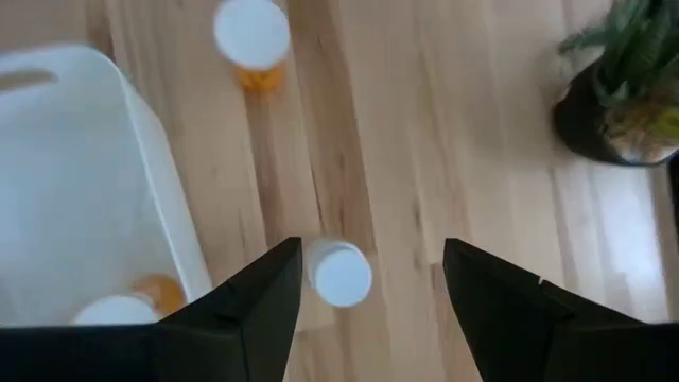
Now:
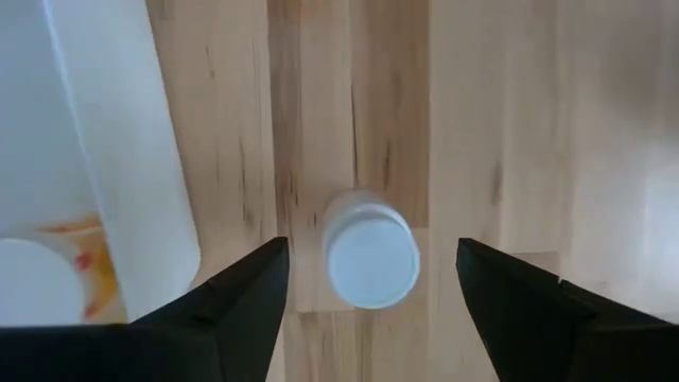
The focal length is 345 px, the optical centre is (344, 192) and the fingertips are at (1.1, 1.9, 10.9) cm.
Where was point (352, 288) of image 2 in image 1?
[334, 295]
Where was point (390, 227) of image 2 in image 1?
[352, 254]
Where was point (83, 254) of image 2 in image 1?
[156, 300]
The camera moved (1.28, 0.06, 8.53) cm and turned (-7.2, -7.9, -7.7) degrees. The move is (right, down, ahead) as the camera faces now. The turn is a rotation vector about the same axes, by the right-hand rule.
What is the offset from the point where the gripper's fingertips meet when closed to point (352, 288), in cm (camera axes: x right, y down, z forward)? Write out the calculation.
In image 1: (334, 295)
Lens distortion: small
Without the rotation = (334, 295) rotated by (7.2, 7.9, 7.7) degrees = (371, 251)
Shift in y = 251 − 288 = -37 px
Pixels from centre = 251 − 192 = 59 px
Depth = (focal length × move down − pixels from centre × move ahead) ÷ shift = (345 × 0.06 − 59 × 8.53) ÷ (-37) = (20.7 − 503.27) ÷ (-37) = -482.57 ÷ (-37) = 13.0 cm
Right of the camera = (x − centre x) × depth ÷ focal length = (352 − 344) × 13.0 ÷ 345 = 0.3 cm
Down from the camera = (y − centre y) × depth ÷ focal length = (288 − 192) × 13.0 ÷ 345 = 3.6 cm
From the fingertips = (right, down, depth) − fingertips = (0.3, 3.6, 13.0) − (1.1, 1.9, 10.9) = (-0.8, 1.7, 2.1) cm
Between the fingers? no
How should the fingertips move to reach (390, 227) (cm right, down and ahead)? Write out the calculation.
In image 1: (352, 254)
Lens distortion: small
Without the rotation = (352, 254) rotated by (7.2, 7.9, 7.7) degrees = (394, 214)
Shift in y = 214 − 227 = -13 px
Pixels from centre = 214 − 192 = 22 px
Depth = (focal length × move down − pixels from centre × move ahead) ÷ shift = (345 × 0.06 − 22 × 8.53) ÷ (-13) = (20.7 − 187.66) ÷ (-13) = -166.96 ÷ (-13) = 12.8 cm
Right of the camera = (x − centre x) × depth ÷ focal length = (390 − 344) × 12.8 ÷ 345 = 1.7 cm
Down from the camera = (y − centre y) × depth ÷ focal length = (227 − 192) × 12.8 ÷ 345 = 1.3 cm
From the fingertips = (right, down, depth) − fingertips = (1.7, 1.3, 12.8) − (1.1, 1.9, 10.9) = (0.6, -0.6, 1.9) cm
Between the fingers? no
